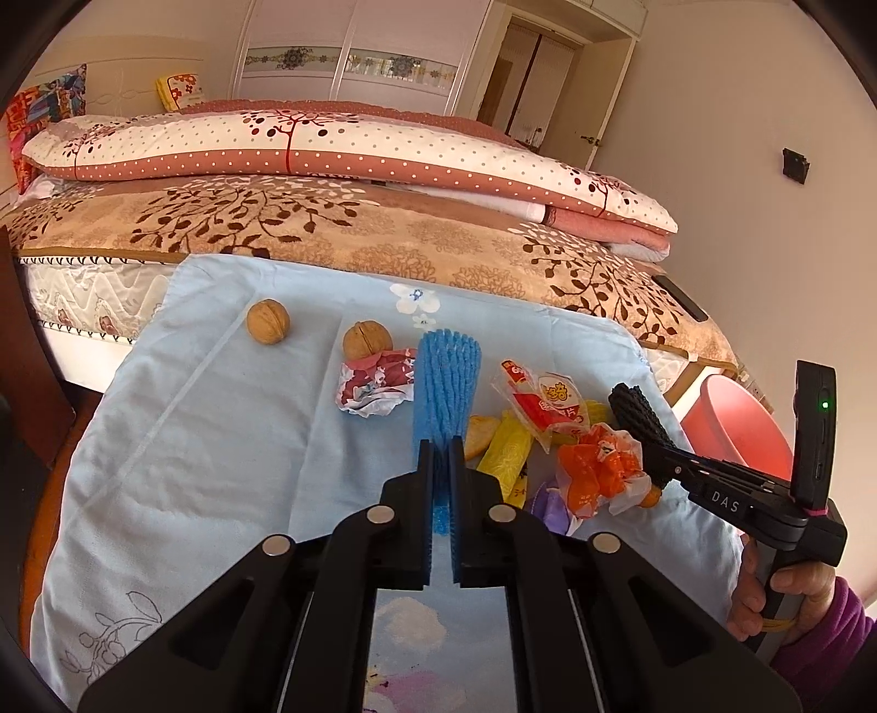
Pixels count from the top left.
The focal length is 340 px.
in this photo, which way does the snack bag at pixel (546, 402) have to slide to end up at the nut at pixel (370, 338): right or left? Answer in JSON.
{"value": "left"}
I'm trying to figure out the layout here. Is the pink bin at pixel (717, 419) on the left or the right of the light blue cloth at pixel (217, 441) in the photo? Answer in JSON.
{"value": "right"}
width of the nut more than 1.5 cm? Answer in JSON.
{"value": true}
Okay, so there's the pink bin at pixel (717, 419). Is the light blue cloth at pixel (217, 441) closer to the camera than that, or farther? Answer in JSON.
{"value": "closer"}
